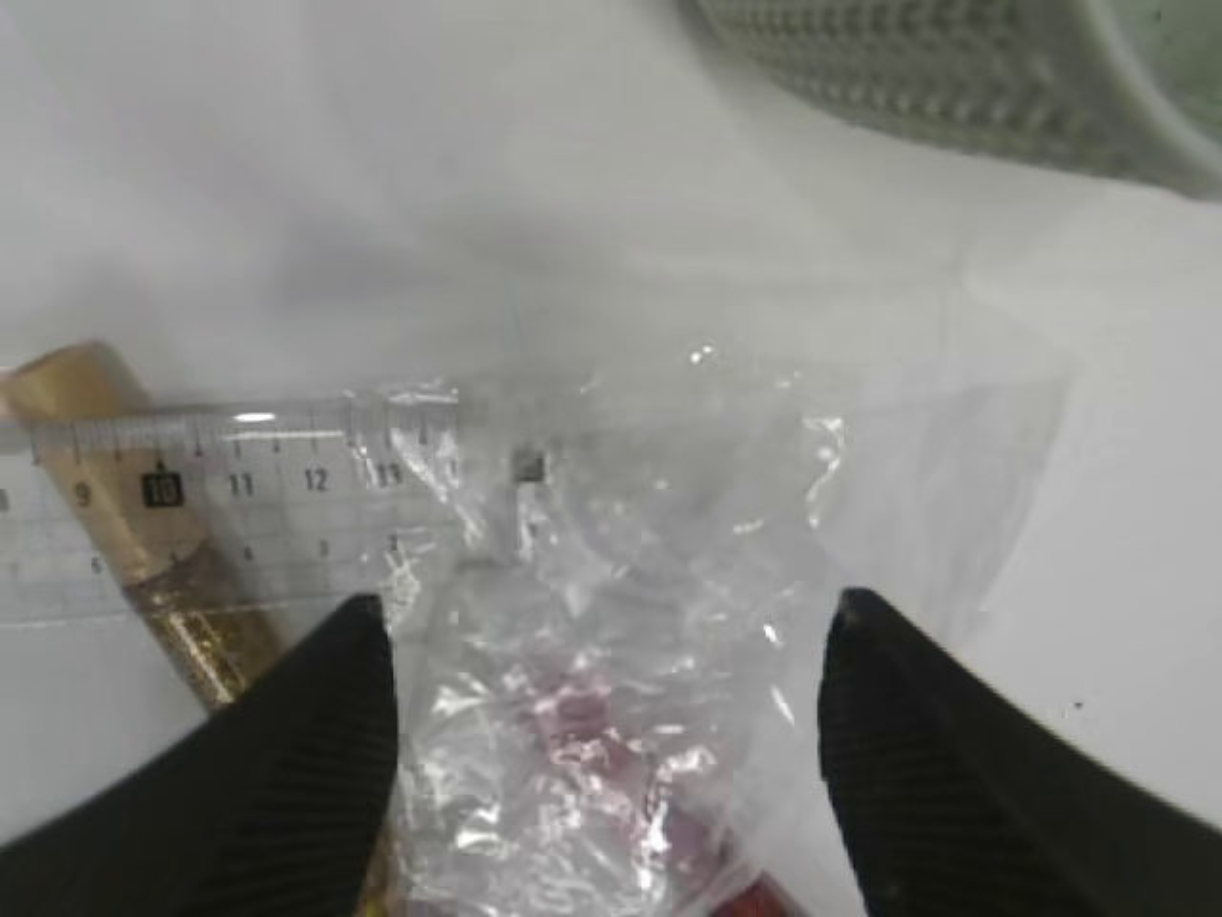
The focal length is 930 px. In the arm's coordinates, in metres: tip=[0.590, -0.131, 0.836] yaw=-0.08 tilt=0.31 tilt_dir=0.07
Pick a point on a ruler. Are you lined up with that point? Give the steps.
Ruler: at (210, 501)
Spot straight below the gripper: (555, 536)
Error right in the picture ~ -0.048 m
Error up in the picture ~ 0.009 m
Picture right, in the arm's axes = (cos(yaw), sin(yaw)) = (cos(-0.08), sin(-0.08)) = (0.997, -0.080)
Picture up, in the arm's axes = (-sin(yaw), cos(yaw)) = (0.080, 0.997)
Move = error right * picture right + error up * picture up = -0.048 * (0.997, -0.080) + 0.009 * (0.080, 0.997) = (-0.047, 0.013) m
New position = tip + move = (0.590, -0.131) + (-0.047, 0.013) = (0.543, -0.118) m
Distance to move = sqrt((-0.047)**2 + 0.013**2) = 0.049 m
Lined up (within 0.02 m)? 0.049 >= 0.02, so no
